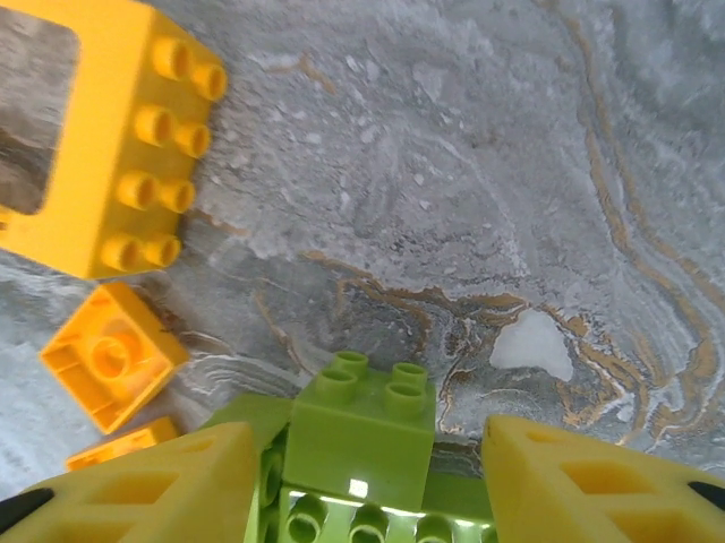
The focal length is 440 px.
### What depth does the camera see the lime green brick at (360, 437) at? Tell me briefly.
Approximately 3.7 inches.

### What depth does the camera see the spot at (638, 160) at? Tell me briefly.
Approximately 4.3 inches.

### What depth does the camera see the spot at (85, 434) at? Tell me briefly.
Approximately 5.7 inches.

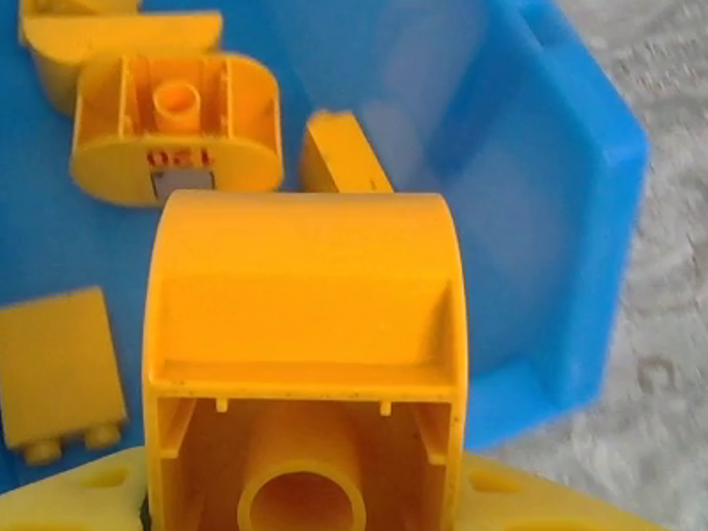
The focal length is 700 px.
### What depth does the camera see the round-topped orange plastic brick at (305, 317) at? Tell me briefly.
Approximately 2.8 inches.

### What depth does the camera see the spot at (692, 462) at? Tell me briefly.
Approximately 9.0 inches.

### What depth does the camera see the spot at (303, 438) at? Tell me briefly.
Approximately 2.9 inches.

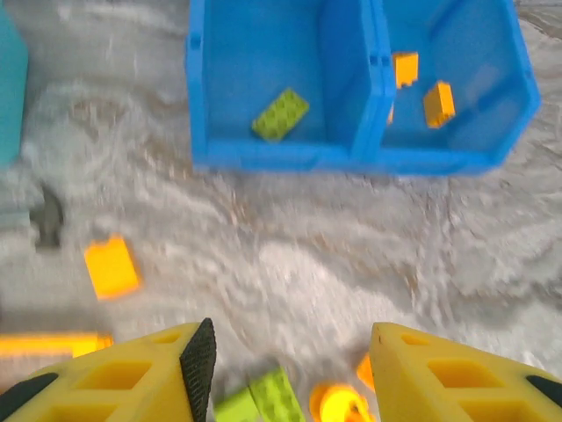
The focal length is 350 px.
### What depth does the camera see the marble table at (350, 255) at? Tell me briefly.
Approximately 13.8 inches.

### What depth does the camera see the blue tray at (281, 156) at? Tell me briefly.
Approximately 12.1 inches.

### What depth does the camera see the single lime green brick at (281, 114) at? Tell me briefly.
Approximately 14.3 inches.

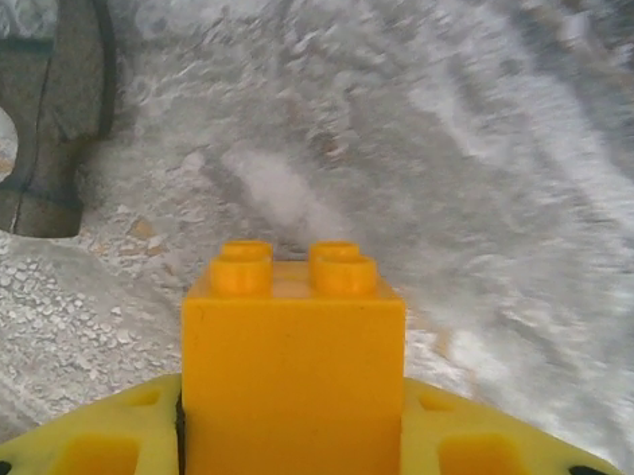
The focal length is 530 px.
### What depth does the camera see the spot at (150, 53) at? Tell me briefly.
Approximately 4.4 inches.

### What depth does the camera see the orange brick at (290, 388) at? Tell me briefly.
Approximately 2.9 inches.

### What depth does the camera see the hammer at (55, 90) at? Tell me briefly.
Approximately 3.8 inches.

